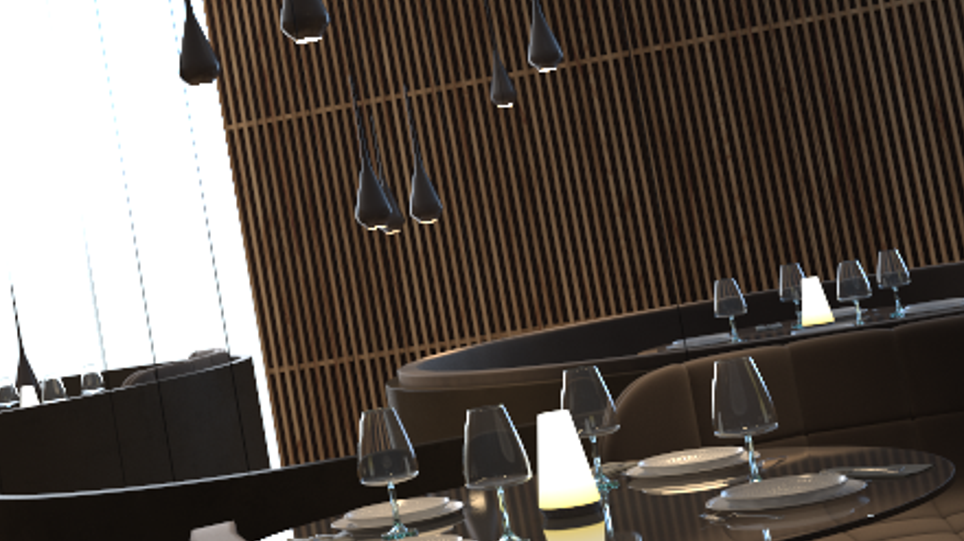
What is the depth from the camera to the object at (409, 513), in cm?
483.1
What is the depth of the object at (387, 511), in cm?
483.2
